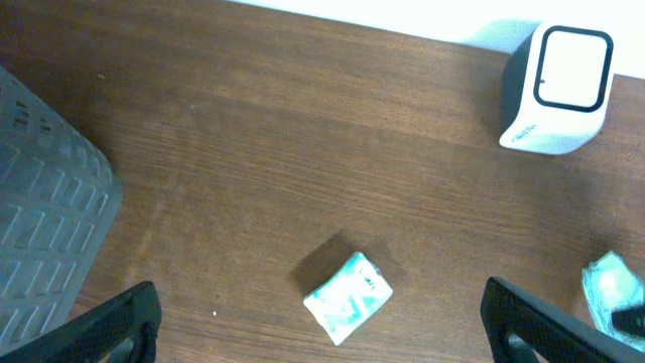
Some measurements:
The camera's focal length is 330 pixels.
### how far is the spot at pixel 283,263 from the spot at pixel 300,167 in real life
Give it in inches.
They're about 4.4 in apart.

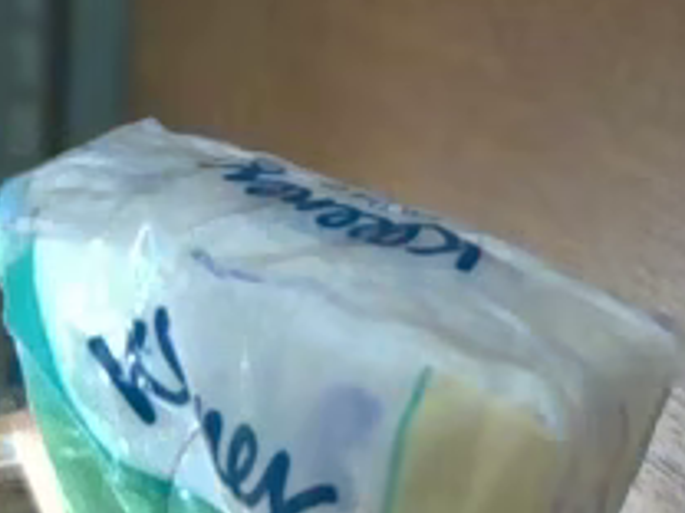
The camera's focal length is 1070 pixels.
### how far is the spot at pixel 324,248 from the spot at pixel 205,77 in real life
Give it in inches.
They're about 15.1 in apart.

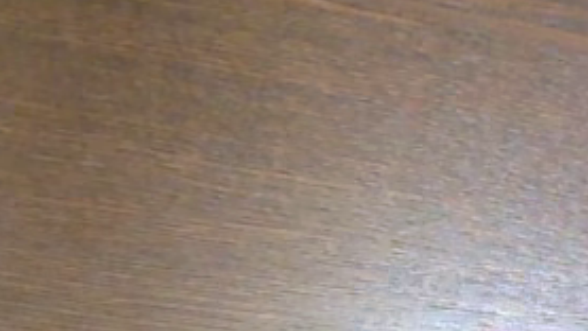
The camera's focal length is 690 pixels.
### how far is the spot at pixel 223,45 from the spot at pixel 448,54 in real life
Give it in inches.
They're about 2.7 in apart.

